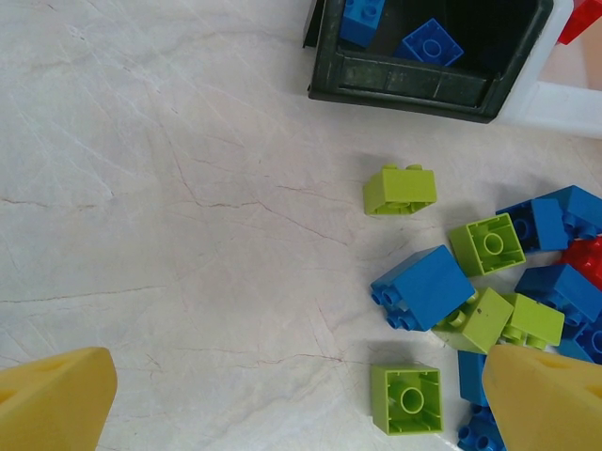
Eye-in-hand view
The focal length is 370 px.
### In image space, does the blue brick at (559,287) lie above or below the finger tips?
Above.

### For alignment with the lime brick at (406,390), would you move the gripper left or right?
right

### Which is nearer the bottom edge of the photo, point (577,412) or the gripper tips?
Point (577,412).

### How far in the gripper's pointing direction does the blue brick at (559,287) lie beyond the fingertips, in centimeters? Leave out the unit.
10.7

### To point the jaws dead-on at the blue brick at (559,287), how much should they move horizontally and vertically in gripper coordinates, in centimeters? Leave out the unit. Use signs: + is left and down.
-15.2, 5.2

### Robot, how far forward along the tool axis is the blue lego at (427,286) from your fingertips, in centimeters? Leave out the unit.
9.5

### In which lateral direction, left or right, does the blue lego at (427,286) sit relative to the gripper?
right

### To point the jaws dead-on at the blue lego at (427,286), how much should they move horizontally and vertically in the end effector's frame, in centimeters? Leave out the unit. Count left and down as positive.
-7.0, 4.3

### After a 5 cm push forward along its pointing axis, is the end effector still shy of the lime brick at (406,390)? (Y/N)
Y.

